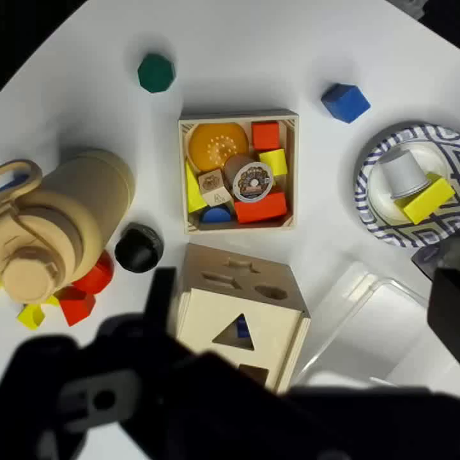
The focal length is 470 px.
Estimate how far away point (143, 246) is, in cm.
57.3
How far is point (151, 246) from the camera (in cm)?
57.4
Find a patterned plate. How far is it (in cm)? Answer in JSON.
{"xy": [443, 151], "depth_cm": 56.8}
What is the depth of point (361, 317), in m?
0.662
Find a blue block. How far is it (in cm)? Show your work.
Location: (344, 101)
Edge pixels: (331, 113), (359, 90)
Apparent size = √((359 − 331)² + (113 − 90)²) = 36 px
True size ≈ 3.8 cm
Distance = focal length × true size / apparent size = 470 × 3.8 / 36 = 49.6 cm
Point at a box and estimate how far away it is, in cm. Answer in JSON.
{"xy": [282, 115], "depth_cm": 50.6}
